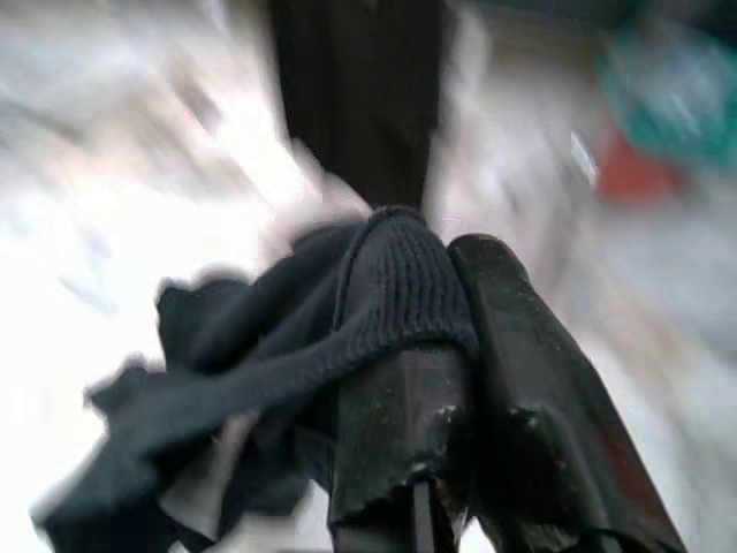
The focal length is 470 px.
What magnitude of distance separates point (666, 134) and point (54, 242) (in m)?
1.142

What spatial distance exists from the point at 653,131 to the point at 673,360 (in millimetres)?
408

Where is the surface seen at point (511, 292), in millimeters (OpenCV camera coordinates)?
(21, 3, 68)

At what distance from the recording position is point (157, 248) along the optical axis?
0.911 metres

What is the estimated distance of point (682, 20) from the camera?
0.901 m

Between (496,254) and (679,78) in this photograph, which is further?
(679,78)

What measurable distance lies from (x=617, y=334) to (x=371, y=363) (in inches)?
36.36

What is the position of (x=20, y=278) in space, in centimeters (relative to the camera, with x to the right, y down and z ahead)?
(-65.3, 1.7, 86.7)

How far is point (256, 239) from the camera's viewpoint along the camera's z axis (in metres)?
0.932

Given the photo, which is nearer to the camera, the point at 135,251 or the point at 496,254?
the point at 496,254

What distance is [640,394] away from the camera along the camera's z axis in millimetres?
816

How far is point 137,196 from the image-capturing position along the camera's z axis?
967 mm

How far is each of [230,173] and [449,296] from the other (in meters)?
1.017

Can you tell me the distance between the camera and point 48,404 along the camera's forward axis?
2.543 ft

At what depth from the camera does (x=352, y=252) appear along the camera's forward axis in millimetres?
83

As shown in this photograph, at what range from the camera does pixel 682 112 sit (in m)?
0.827

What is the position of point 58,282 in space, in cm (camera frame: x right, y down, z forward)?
(-58.2, 2.5, 86.6)

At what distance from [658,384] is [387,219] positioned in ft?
3.024

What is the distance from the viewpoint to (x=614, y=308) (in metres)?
0.883

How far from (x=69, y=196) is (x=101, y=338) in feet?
1.094

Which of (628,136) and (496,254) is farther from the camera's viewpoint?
(628,136)
